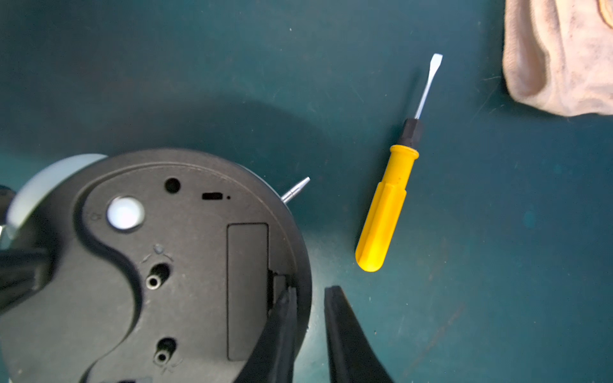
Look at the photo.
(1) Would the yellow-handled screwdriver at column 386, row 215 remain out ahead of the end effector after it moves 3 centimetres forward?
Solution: yes
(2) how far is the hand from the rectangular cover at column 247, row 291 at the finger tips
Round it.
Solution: roughly 3 centimetres
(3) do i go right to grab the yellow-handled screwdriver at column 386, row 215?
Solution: yes
